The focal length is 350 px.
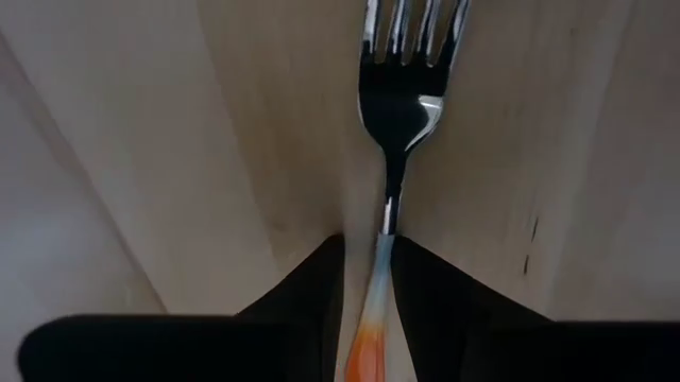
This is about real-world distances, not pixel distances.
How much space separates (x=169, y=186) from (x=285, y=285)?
4.7cm

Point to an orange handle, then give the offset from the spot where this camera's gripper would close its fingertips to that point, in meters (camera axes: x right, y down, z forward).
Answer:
(367, 356), offset (-0.001, 0.038, 0.011)

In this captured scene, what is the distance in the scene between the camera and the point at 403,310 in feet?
0.304

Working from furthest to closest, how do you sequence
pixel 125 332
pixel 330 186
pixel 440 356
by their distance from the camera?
pixel 330 186 → pixel 440 356 → pixel 125 332

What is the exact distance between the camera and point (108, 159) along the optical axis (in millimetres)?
89

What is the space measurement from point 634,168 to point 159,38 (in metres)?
0.120

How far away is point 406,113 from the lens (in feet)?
0.265

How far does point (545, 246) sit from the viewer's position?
4.03 inches

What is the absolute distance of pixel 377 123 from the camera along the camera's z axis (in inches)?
3.23

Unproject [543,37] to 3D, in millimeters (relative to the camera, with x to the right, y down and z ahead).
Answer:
(43, -34, 73)

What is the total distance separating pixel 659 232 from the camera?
0.099 m

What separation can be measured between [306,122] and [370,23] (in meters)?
0.026

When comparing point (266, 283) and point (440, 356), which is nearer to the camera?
point (440, 356)

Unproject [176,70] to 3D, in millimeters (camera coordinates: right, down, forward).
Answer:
(-37, -28, 77)

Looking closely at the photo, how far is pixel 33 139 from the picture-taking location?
8.6cm

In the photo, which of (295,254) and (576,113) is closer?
(576,113)

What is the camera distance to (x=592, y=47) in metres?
0.074
